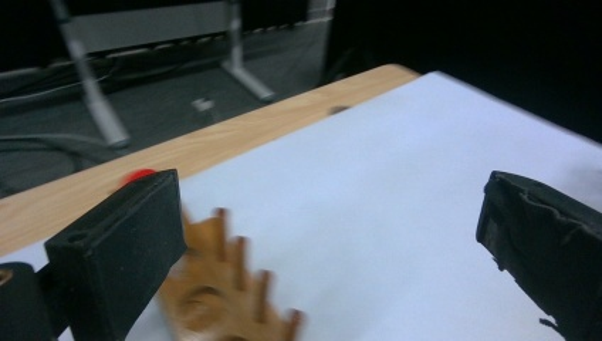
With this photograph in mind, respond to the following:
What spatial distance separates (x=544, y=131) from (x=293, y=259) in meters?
0.476

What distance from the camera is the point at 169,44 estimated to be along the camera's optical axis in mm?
1962

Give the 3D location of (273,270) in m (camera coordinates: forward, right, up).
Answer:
(0.267, -0.024, -0.086)

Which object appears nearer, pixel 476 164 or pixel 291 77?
pixel 476 164

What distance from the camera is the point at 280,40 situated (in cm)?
228.8

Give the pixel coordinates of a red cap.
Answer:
(138, 175)

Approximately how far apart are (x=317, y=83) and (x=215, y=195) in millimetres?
1604

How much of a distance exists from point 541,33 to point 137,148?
56.50 inches

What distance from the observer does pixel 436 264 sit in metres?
0.289

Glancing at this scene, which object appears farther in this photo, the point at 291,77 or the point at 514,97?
the point at 291,77

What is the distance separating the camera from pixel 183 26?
1.535 m

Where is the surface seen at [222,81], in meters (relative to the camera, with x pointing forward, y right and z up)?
(1.734, -0.444, 0.503)

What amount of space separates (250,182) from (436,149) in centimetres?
25.9

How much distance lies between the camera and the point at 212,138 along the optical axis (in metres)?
0.423

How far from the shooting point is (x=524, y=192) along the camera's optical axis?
0.073 metres

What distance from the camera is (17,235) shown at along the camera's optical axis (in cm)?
28.8

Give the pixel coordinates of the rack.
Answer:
[219,283]

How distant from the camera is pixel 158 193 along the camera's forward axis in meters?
0.078

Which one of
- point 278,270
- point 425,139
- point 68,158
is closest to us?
point 278,270
